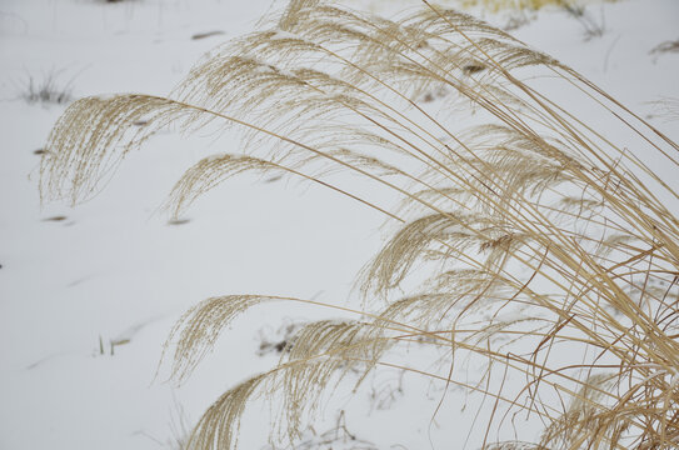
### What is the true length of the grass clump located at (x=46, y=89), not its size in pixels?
24 cm

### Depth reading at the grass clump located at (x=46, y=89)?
326 cm

